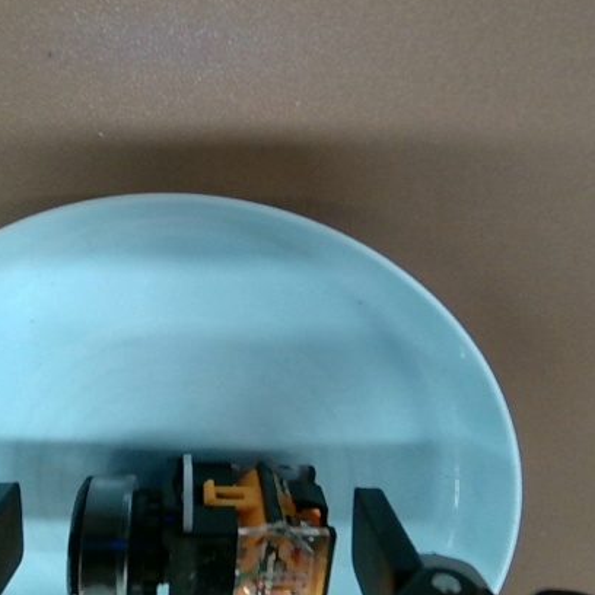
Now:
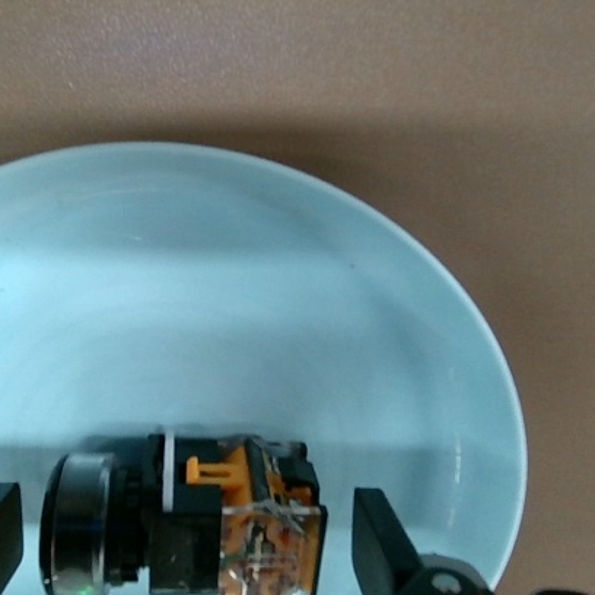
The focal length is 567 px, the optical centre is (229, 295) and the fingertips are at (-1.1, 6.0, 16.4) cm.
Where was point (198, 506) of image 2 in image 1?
[215, 526]
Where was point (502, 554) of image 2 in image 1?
[500, 561]
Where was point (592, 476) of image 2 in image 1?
[584, 479]
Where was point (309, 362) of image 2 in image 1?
[311, 382]
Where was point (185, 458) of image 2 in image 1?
[202, 481]
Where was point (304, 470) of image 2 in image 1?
[312, 492]
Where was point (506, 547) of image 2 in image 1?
[504, 554]
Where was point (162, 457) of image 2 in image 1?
[181, 477]
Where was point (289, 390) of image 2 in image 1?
[294, 408]
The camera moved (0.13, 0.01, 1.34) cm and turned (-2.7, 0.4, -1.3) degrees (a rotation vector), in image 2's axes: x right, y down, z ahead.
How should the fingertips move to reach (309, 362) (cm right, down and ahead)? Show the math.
Match in image 1: (311, 382)
Lens distortion: small
With the camera's turn undone = (311, 382) rotated by (2.7, -0.4, 1.3) degrees = (305, 357)
Parallax in y = 357 - 362 = -5 px, too small to triangulate
Estimated depth ≈ 15.1 cm
Right of the camera = (x - centre x) * depth / focal length = (309 - 229) * 15.1 / 567 = 2.1 cm
Down from the camera = (y - centre y) * depth / focal length = (362 - 295) * 15.1 / 567 = 1.8 cm
From the fingertips = (right, down, depth) - fingertips = (2.1, 1.8, 15.1) - (-1.1, 6.0, 16.4) = (3.2, -4.2, -1.3) cm
If I closed now, would that point be between the fingertips? no
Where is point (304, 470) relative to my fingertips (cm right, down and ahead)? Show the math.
Match in image 1: (312, 492)
Lens distortion: small, but there's too little parallax to triangulate reliably
Estimated depth ≈ 14.4 cm
Right of the camera = (x - centre x) * depth / focal length = (304 - 229) * 14.4 / 567 = 1.9 cm
Down from the camera = (y - centre y) * depth / focal length = (470 - 295) * 14.4 / 567 = 4.4 cm
From the fingertips = (right, down, depth) - fingertips = (1.9, 4.4, 14.4) - (-1.1, 6.0, 16.4) = (3.0, -1.6, -2.0) cm
If I closed now, would that point be between the fingertips? maybe
